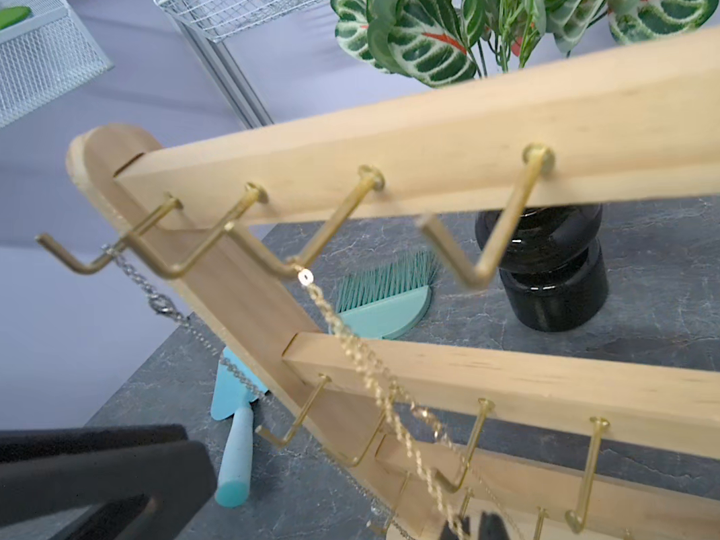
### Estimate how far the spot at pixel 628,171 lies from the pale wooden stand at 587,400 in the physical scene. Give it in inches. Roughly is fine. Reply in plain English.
approx 3 inches

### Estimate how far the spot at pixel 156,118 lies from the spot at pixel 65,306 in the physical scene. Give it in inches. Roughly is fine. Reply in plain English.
approx 10 inches

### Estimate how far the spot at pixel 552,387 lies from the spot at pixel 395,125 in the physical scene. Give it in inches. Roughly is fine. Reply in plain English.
approx 3 inches

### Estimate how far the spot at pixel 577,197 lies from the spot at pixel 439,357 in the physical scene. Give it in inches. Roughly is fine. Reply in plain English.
approx 4 inches

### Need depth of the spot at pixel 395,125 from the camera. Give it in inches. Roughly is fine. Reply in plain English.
Somewhere near 4 inches.

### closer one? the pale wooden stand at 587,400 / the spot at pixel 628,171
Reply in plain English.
I'd say the spot at pixel 628,171.

